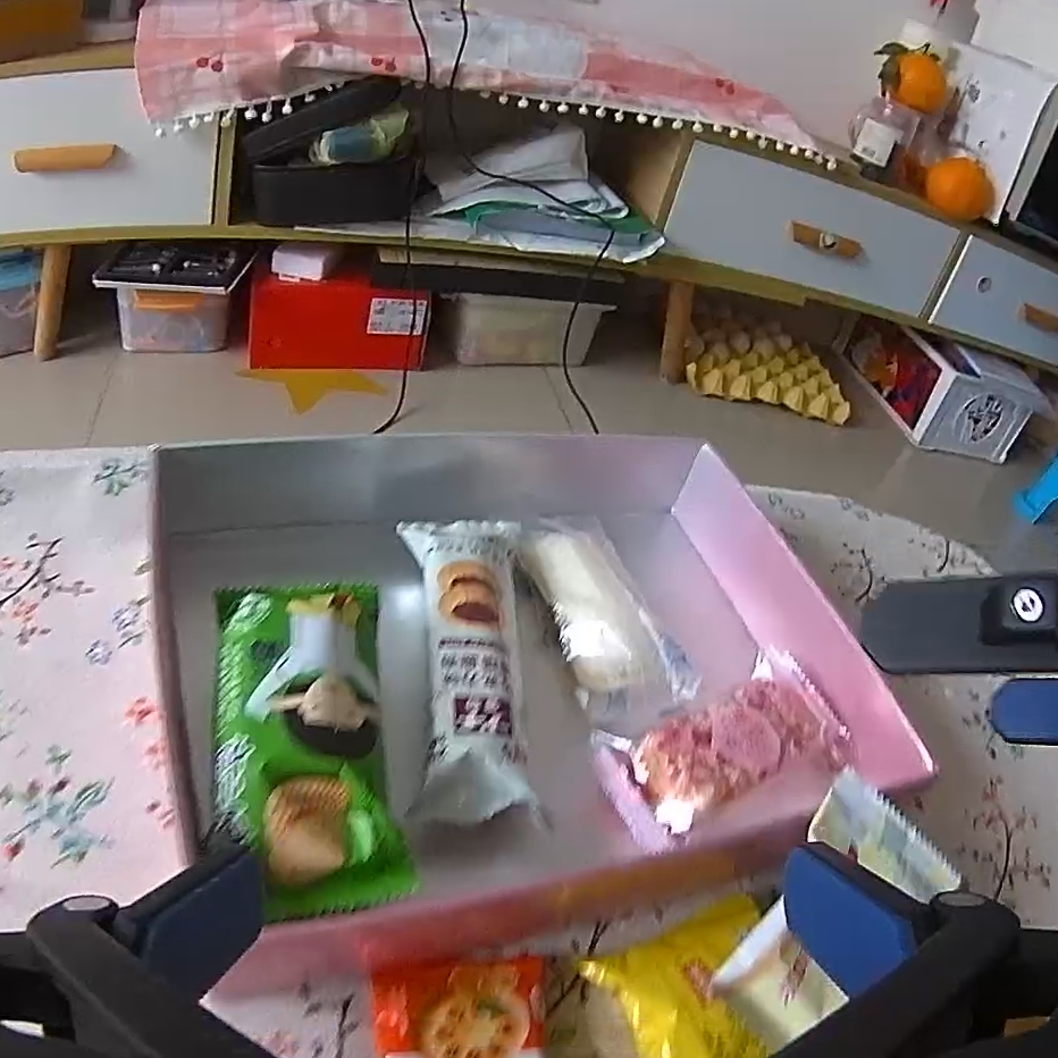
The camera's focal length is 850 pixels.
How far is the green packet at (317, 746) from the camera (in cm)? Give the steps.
True size ≈ 4.7 cm
Endpoints: (214, 761), (381, 738)
Size in pixels = √((381 − 214)² + (761 − 738)²) = 169 px
Distance = focal length × true size ÷ size in pixels = 850 × 4.7 ÷ 169 = 23.6 cm
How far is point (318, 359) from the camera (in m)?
1.00
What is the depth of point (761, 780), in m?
0.28
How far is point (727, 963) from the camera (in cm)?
22.6
